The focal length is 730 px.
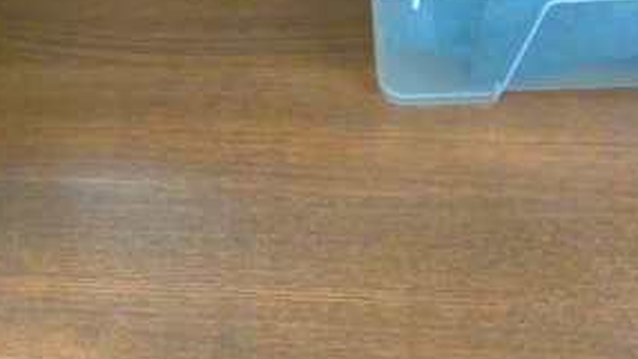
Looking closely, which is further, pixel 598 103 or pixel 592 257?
pixel 598 103

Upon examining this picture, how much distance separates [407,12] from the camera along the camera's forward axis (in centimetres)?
38.9

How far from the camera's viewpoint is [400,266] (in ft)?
1.430

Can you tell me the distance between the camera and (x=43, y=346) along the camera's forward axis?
41.8 centimetres

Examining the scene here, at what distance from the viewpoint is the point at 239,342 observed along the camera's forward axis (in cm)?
41.6

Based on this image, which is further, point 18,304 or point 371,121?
point 371,121

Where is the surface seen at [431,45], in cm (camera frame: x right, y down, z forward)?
(6.0, -7.4, 42.3)

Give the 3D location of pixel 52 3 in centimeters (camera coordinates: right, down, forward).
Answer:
(-21.0, -14.0, 55.0)

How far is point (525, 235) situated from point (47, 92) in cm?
33.6

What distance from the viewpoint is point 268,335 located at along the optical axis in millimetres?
418

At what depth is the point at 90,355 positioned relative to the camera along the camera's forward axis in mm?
414

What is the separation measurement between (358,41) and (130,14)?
172mm

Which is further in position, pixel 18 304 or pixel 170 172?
pixel 170 172

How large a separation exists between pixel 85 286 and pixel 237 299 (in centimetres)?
9.7

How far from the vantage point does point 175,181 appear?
46.9cm

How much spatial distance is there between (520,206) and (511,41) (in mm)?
97

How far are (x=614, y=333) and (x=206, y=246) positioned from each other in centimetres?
23.1

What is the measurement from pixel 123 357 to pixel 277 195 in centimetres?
13.9

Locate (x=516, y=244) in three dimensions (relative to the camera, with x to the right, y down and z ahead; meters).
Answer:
(0.110, 0.038, 0.441)

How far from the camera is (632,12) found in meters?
0.398

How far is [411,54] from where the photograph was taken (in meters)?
0.432
